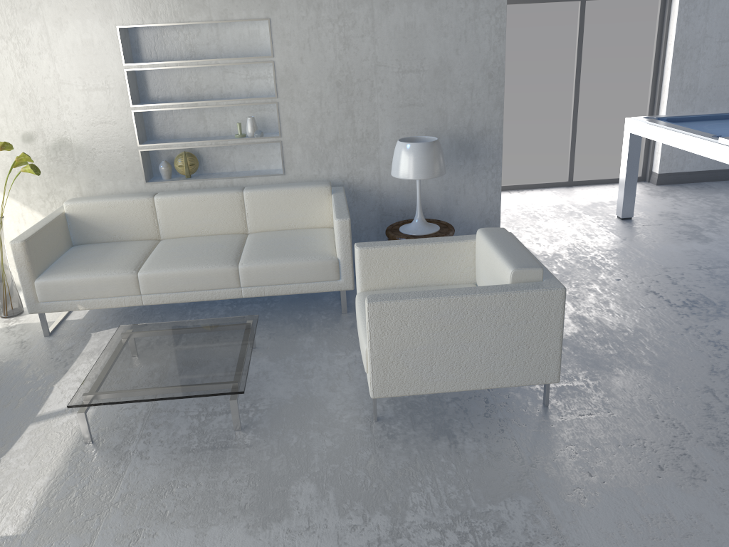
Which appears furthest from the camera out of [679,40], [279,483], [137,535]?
[679,40]

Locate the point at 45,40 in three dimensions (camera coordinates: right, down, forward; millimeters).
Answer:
(-1951, -1428, 3865)

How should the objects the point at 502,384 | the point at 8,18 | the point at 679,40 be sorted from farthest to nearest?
the point at 679,40
the point at 8,18
the point at 502,384

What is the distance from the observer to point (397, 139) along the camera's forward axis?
4247mm

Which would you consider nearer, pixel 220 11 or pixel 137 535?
pixel 137 535

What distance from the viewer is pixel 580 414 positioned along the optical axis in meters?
2.70

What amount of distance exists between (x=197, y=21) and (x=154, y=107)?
61 centimetres

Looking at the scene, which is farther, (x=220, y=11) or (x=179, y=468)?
(x=220, y=11)

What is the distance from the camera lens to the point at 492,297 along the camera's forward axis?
2.48 meters

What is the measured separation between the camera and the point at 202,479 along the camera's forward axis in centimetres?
243

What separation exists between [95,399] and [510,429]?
1744mm

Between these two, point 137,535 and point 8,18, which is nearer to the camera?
point 137,535

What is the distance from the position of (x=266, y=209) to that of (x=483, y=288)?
1.98 meters

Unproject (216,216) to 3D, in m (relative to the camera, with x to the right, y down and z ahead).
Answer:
(-0.96, -0.37, 4.09)

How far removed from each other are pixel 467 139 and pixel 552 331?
2071 mm

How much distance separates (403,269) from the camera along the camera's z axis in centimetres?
312

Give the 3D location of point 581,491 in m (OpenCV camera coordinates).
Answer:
(0.78, 0.78, 2.27)

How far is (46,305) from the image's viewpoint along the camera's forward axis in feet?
11.8

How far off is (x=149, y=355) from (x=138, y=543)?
104cm

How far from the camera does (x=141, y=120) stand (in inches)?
166

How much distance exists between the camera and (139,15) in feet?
12.7

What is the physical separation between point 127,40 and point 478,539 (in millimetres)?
3616

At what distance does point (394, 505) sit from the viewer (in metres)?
2.25
